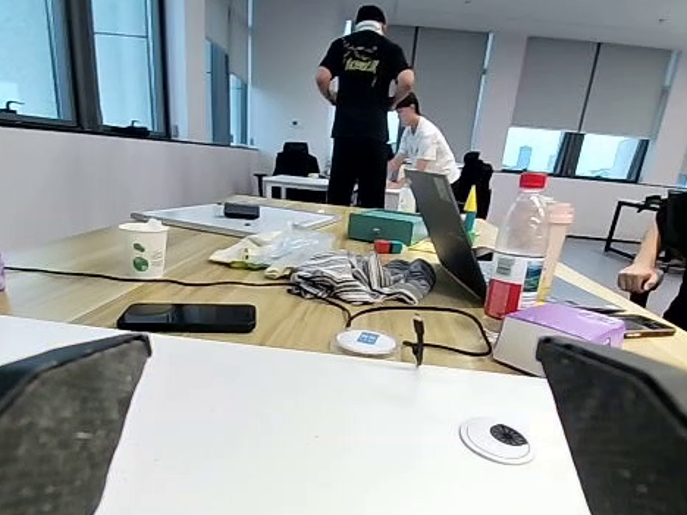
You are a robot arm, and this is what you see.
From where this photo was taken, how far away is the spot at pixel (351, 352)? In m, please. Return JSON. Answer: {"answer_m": 0.485}
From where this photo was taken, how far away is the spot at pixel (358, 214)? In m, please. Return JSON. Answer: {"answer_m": 1.205}
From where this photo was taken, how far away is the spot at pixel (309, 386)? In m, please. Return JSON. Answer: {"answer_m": 0.392}
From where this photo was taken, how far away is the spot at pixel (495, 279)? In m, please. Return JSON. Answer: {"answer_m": 0.612}
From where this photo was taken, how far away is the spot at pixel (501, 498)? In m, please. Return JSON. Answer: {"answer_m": 0.283}
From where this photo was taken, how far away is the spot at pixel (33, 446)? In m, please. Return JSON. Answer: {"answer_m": 0.057}
